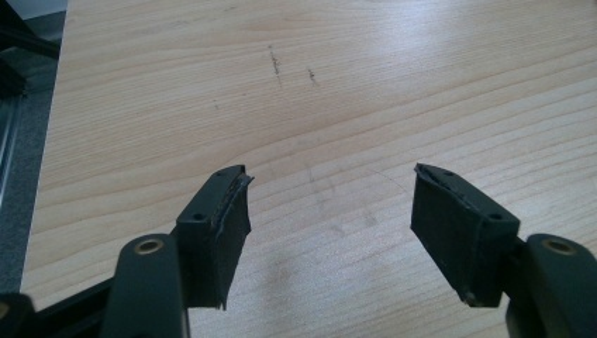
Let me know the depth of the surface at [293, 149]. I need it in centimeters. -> 16.9 cm.
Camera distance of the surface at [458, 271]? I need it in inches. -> 3.1 in.
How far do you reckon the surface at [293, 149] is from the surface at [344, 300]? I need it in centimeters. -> 8.1 cm.
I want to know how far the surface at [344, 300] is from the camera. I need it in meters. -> 0.130 m.
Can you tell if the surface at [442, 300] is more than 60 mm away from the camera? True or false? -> True.
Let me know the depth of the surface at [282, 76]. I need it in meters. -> 0.198 m.
